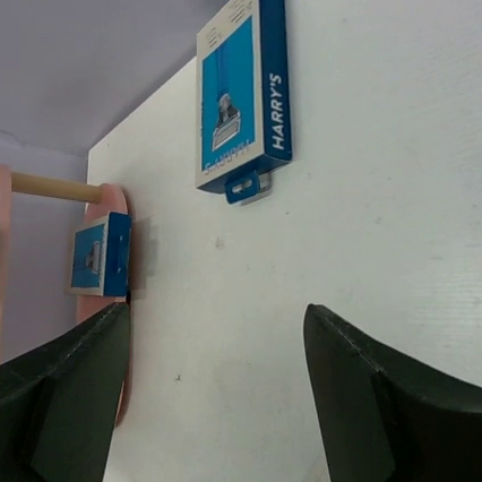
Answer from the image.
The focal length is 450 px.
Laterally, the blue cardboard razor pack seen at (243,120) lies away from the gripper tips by 3 centimeters right.
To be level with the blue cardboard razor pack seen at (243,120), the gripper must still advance 28 centimeters.
